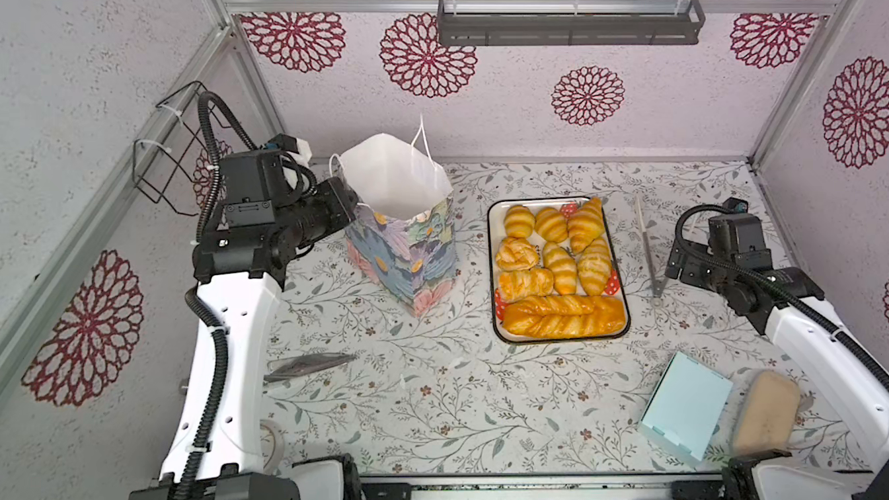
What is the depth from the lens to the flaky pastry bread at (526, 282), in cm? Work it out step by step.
Edges: (496, 287), (555, 277)
True size ~ 11.6 cm
Apparent size = sqrt((555 - 496)**2 + (287 - 277)**2) = 60 px
Focal length ~ 490 px
Distance from the camera = focal length * true size / apparent size = 490 * 11.6 / 60 = 94.7 cm
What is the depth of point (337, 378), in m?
0.90
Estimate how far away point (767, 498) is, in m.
0.63
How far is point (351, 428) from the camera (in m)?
0.84
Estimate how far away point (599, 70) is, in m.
1.10
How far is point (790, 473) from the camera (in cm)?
59.8
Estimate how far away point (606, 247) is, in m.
1.05
